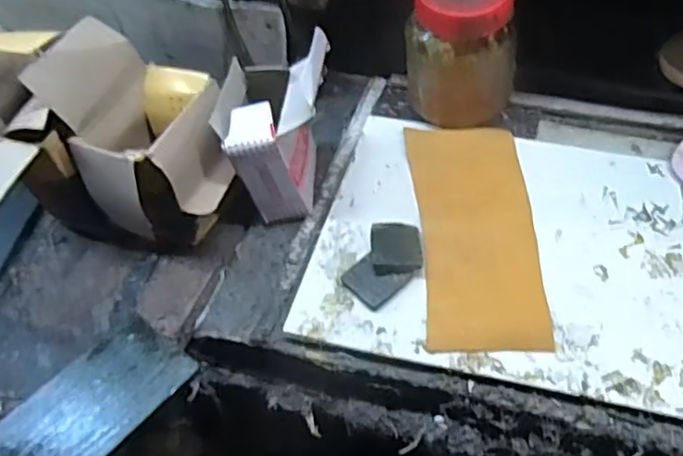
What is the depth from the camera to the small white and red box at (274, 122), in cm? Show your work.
Edge pixels: (315, 28), (296, 221)
Actual size across the line of sight ~ 13.7 cm
Size in the image = sqrt((315 - 296)**2 + (221 - 28)**2) = 194 px
Focal length ~ 650 px
Depth = focal length * actual size / size in the image = 650 * 13.7 / 194 = 45.9 cm
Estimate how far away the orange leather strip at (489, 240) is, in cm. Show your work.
Edge pixels: (467, 129), (490, 352)
Actual size across the line of sight ~ 16.1 cm
Size in the image = sqrt((490 - 467)**2 + (352 - 129)**2) = 224 px
Depth = focal length * actual size / size in the image = 650 * 16.1 / 224 = 46.7 cm
